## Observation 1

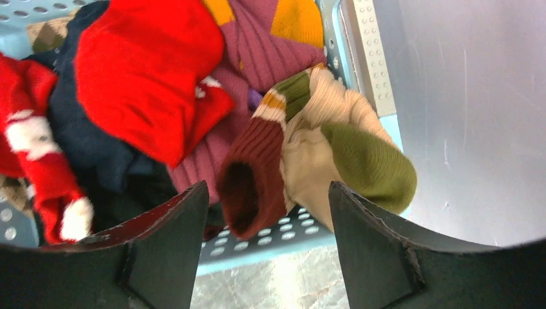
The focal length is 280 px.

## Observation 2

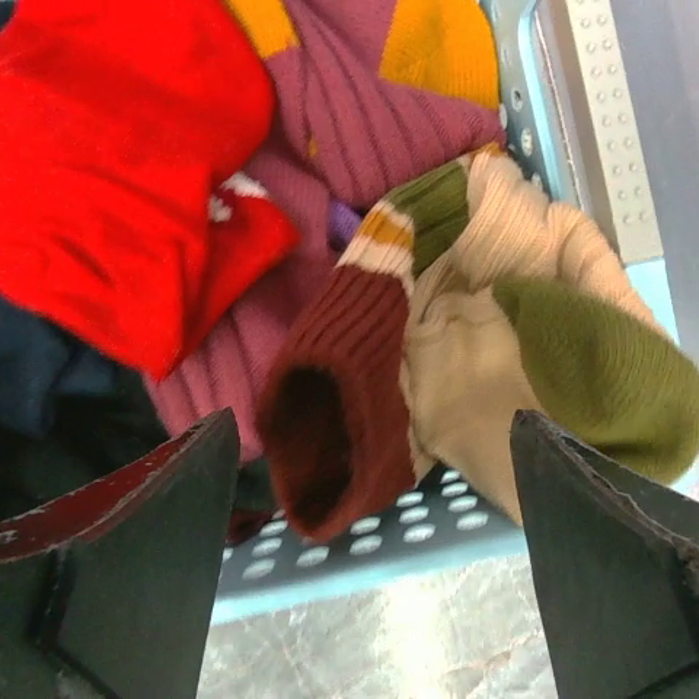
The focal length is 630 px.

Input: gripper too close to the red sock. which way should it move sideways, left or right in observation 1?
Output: Right.
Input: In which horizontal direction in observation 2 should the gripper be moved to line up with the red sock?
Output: Left.
